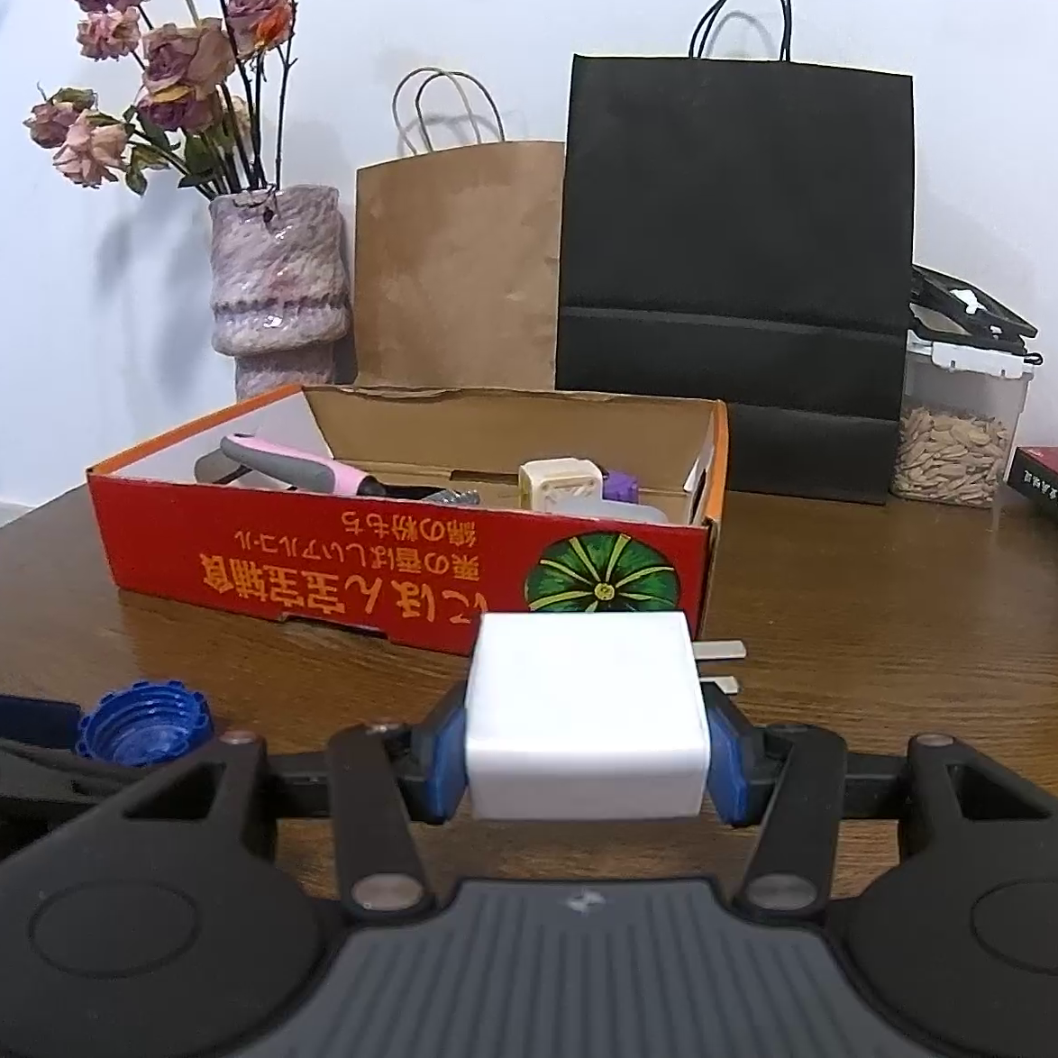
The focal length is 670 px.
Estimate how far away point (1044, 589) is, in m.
0.341
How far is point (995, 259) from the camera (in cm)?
47.6
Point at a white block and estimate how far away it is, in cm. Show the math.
Location: (583, 710)
Edge pixels: (467, 717), (704, 716)
Span in the image = sqrt((704 - 467)**2 + (717 - 716)**2) = 237 px
True span ~ 4.5 cm
Distance from the camera = focal length * true span / span in the image = 670 * 4.5 / 237 = 12.7 cm
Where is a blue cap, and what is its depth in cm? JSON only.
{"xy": [147, 722], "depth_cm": 19.8}
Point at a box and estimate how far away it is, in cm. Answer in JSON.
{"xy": [413, 571], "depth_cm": 26.3}
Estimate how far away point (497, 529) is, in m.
0.247
